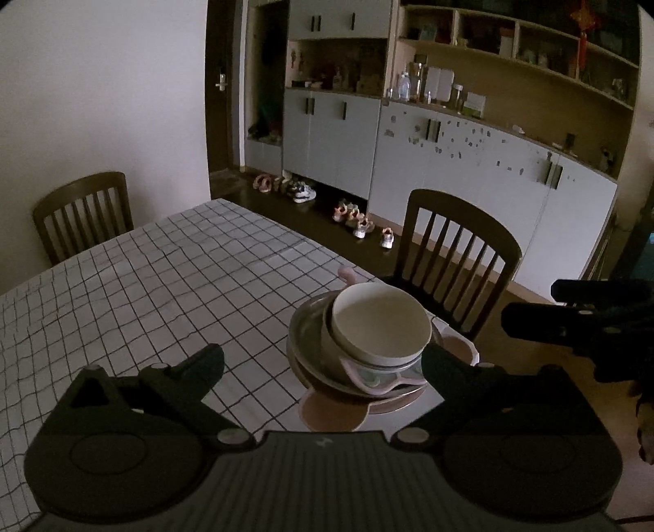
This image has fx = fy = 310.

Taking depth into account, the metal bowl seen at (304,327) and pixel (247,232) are 40.0 centimetres apart.
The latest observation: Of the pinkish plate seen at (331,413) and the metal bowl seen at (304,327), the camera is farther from the metal bowl.
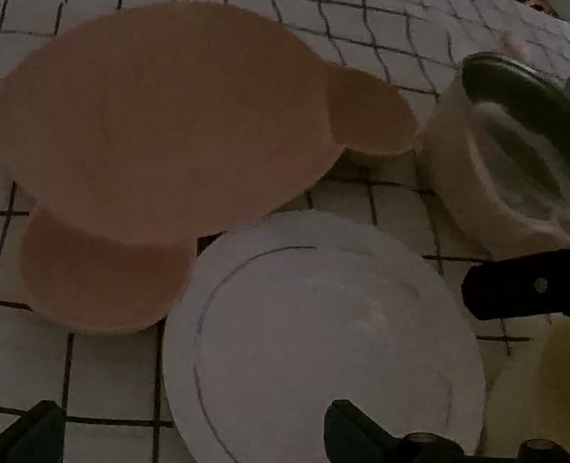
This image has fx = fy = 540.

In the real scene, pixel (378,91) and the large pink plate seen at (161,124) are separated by 13.2 centimetres, point to point.
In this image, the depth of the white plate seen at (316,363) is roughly 23.9 centimetres.
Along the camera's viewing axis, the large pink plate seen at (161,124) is 27.5 centimetres out.
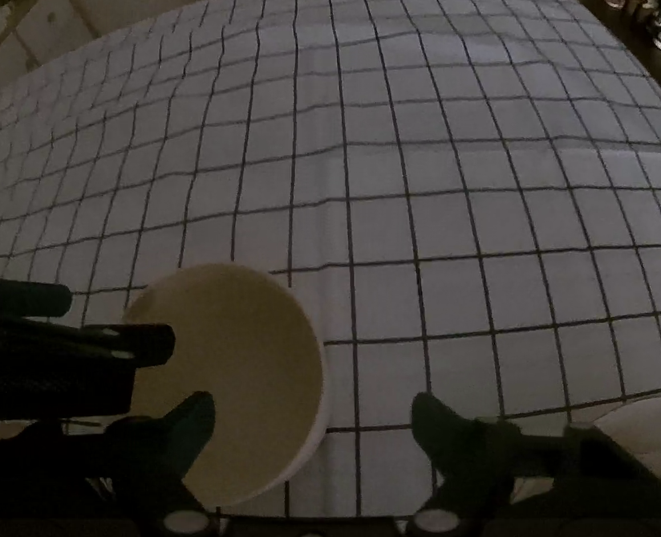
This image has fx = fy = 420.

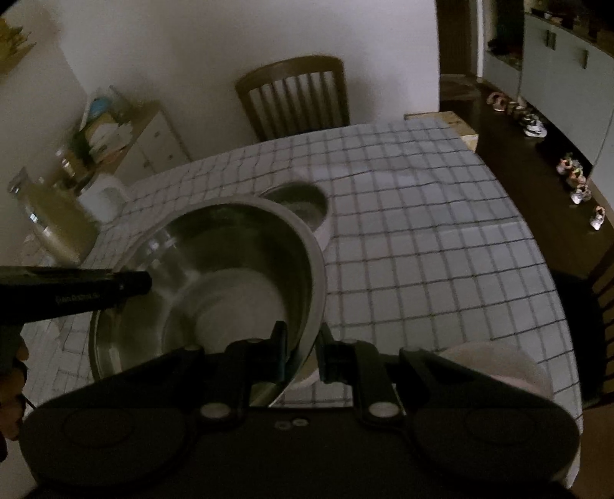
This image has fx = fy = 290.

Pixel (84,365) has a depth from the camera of 39.9 centimetres.
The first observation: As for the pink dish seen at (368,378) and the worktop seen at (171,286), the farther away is the worktop.
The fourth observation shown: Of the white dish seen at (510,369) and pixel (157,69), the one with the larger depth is pixel (157,69).
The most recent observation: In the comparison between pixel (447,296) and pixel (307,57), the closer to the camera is pixel (447,296).
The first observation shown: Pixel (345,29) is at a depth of 171.5 centimetres.
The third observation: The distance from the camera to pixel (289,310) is 17.1 centimetres.
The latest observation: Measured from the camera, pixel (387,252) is 39.7 centimetres away.
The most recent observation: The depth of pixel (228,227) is 20.1 centimetres.
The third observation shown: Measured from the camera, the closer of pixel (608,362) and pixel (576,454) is pixel (576,454).
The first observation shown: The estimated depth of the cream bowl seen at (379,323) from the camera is 32.2 centimetres.
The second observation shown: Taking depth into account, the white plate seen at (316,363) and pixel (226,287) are 5.4 centimetres apart.
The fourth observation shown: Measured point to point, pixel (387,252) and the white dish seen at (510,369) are 23.4 centimetres apart.
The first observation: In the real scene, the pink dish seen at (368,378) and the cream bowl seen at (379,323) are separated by 6.4 centimetres, point to point.
